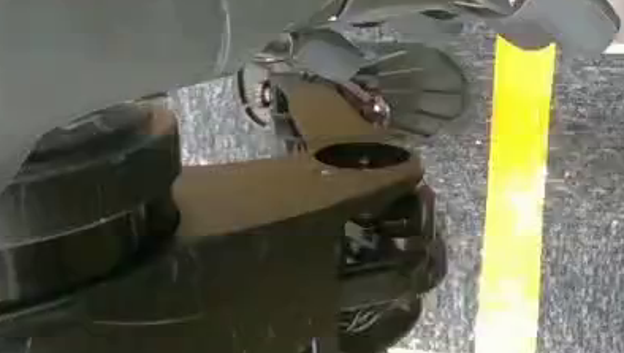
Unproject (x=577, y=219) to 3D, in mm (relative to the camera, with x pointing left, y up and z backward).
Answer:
(-198, -32, -489)

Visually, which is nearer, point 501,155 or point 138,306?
point 138,306

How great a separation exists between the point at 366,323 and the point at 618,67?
31.1 cm

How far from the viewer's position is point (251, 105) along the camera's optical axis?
0.552 m

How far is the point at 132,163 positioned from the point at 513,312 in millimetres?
410

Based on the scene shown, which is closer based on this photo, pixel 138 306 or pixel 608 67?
pixel 138 306

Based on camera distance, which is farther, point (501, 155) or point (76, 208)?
point (501, 155)

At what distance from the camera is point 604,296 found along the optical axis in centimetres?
49.3

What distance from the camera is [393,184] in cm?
25.3

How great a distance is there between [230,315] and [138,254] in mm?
34

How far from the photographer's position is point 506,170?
50.0 cm

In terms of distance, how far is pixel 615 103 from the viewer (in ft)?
1.521

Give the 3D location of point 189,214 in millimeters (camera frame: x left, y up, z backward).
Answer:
(35, -11, -213)

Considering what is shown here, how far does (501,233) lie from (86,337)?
1.277 ft

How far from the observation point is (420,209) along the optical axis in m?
0.263

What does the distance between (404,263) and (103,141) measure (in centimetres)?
12.0

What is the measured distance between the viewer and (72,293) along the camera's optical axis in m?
0.174

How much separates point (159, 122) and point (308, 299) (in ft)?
0.246

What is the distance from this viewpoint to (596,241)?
487mm

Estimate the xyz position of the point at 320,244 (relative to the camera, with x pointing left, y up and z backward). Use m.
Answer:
(-0.004, -0.022, -0.229)

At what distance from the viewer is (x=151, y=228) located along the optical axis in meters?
0.193
